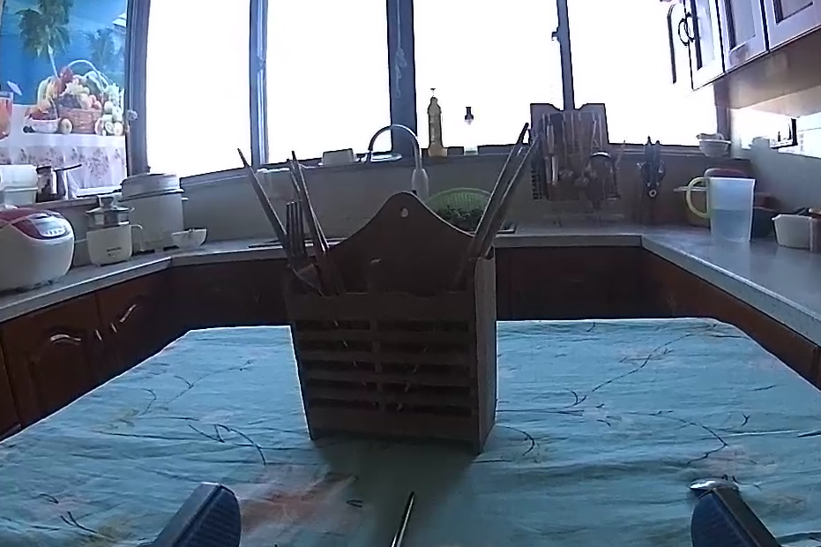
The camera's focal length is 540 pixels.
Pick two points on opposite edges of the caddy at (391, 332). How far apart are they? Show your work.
True size ≈ 18.2 cm
Edges: (391, 197), (391, 439)
Size in pixels = 439 − 197 = 242 px
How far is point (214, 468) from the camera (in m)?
0.346
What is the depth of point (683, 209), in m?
1.658
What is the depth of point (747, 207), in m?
1.129
